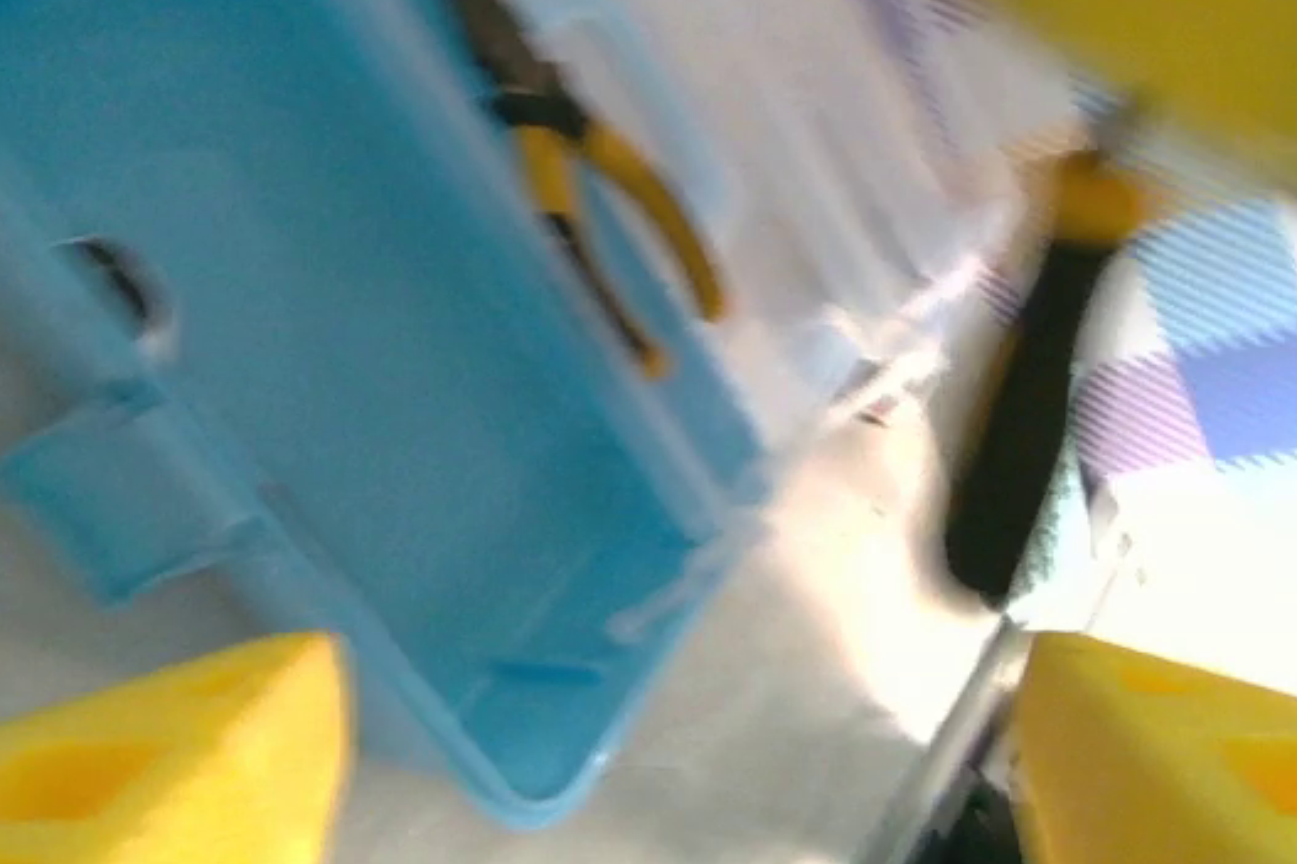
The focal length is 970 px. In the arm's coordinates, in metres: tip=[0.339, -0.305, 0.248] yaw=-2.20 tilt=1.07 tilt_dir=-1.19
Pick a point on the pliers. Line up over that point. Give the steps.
Pliers: at (550, 121)
Spot straight below the gripper: (51, 699)
Gap right in the picture ≈ 0.075 m
Gap up in the picture ≈ 0.160 m
Picture right, in the arm's axes = (cos(yaw), sin(yaw)) = (cos(-2.20), sin(-2.20)) = (-0.589, -0.808)
Picture up, in the arm's axes = (-sin(yaw), cos(yaw)) = (0.808, -0.589)
Move = gap right × picture right + gap up × picture up = 0.075 × (-0.589, -0.808) + 0.160 × (0.808, -0.589) = (0.085, -0.155) m
Target = tip + move = (0.339, -0.305) + (0.085, -0.155) = (0.424, -0.460) m
Length of the move = √(0.085² + (-0.155)²) = 0.177 m
Lined up to begin with (within 0.02 m)? 0.177 ≥ 0.02, so no
